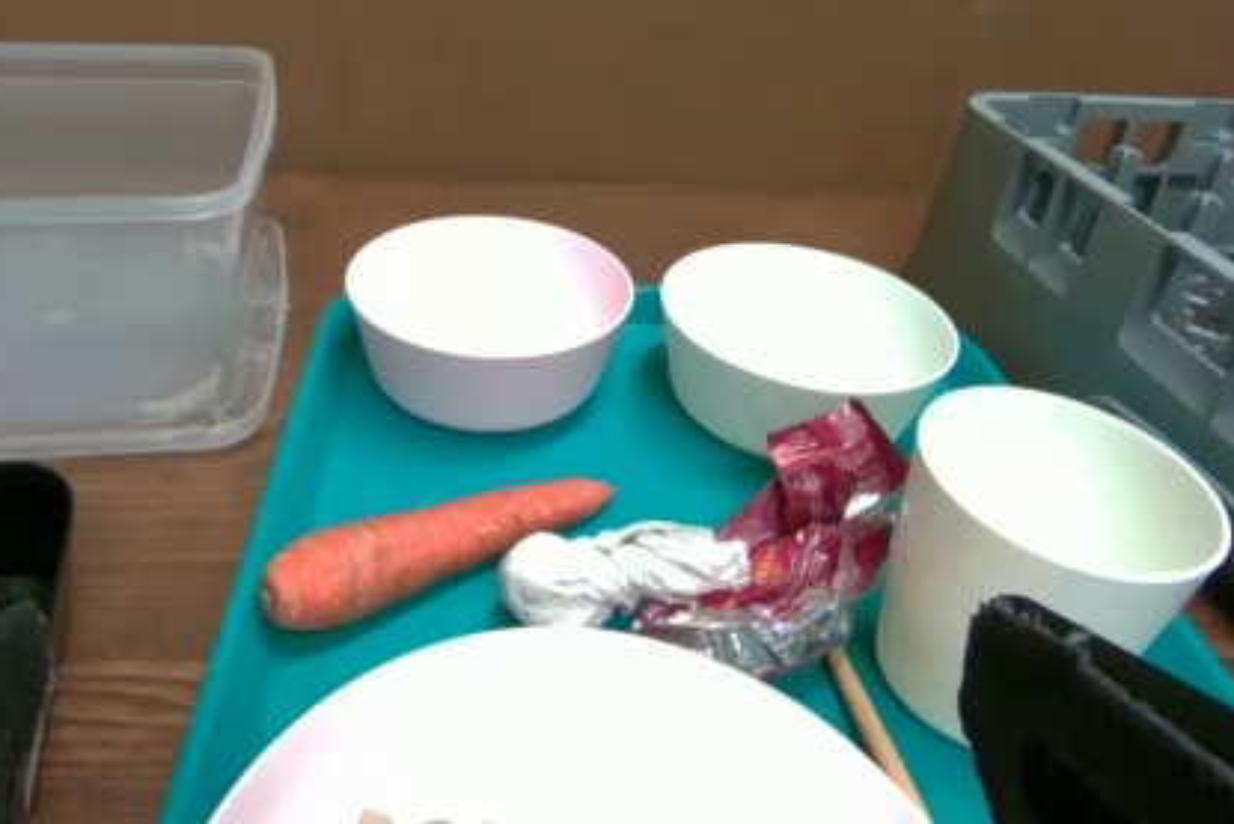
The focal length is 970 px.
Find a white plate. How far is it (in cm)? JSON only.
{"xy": [536, 724], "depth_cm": 26.3}
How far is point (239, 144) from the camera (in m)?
0.467
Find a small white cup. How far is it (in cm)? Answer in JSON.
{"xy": [1063, 513], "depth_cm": 28.4}
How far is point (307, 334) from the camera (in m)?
0.448
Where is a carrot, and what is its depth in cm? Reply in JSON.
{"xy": [349, 569], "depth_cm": 28.9}
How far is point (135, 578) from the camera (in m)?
0.317
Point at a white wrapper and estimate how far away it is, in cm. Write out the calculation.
Pixel: (575, 581)
Edge pixels: (504, 586), (747, 561)
Apparent span = √((747 - 504)² + (586 - 561)²) = 244 px
Actual span ≈ 7.7 cm
Depth = focal length · actual span / apparent span = 970 · 7.7 / 244 = 30.6 cm
